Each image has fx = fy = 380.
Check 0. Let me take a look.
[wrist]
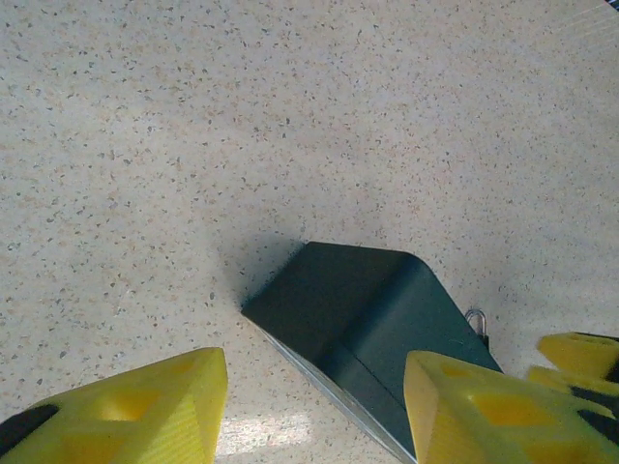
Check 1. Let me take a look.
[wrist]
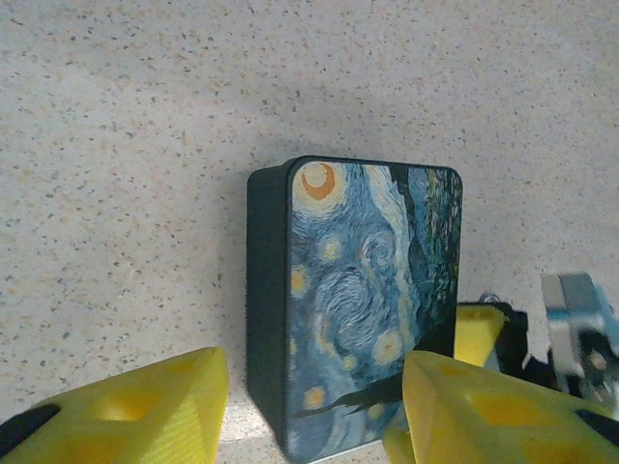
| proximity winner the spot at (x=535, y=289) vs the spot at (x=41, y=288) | the spot at (x=41, y=288) |
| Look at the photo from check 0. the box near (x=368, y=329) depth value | 0.185m |
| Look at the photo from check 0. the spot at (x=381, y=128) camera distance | 0.328m |
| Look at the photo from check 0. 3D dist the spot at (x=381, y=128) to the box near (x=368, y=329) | 0.202m |
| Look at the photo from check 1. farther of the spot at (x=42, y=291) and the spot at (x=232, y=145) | the spot at (x=232, y=145) |
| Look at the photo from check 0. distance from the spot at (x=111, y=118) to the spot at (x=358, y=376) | 0.210m |
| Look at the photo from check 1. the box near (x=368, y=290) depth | 0.222m |
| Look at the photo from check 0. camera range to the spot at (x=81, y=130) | 0.226m |
